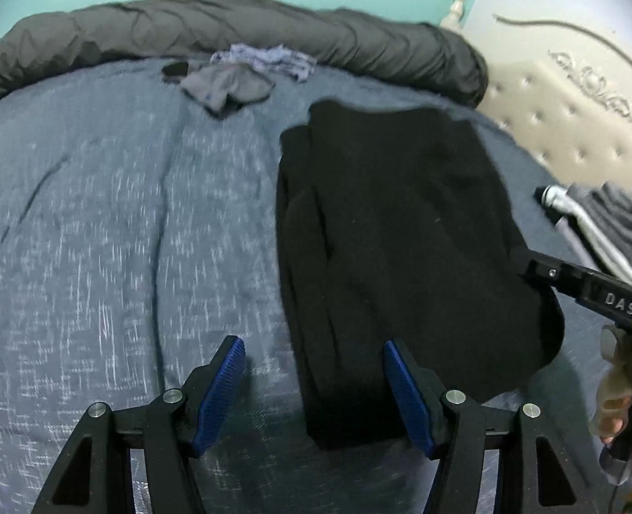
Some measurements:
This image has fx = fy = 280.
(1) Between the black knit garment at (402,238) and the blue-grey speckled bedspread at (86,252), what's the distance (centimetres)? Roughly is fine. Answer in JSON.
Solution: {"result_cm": 21}
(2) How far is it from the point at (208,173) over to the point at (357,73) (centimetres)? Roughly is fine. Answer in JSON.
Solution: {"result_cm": 70}
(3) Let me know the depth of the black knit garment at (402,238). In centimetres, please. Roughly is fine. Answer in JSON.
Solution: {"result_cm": 15}
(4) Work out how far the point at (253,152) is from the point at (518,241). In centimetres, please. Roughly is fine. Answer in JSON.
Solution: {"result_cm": 26}
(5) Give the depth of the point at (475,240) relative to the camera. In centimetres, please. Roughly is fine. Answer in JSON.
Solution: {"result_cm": 16}
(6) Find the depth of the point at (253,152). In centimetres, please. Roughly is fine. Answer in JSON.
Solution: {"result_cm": 28}
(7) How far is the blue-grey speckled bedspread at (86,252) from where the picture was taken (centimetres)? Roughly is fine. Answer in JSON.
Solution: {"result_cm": 15}
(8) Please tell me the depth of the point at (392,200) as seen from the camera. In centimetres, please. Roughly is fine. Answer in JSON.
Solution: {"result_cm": 16}
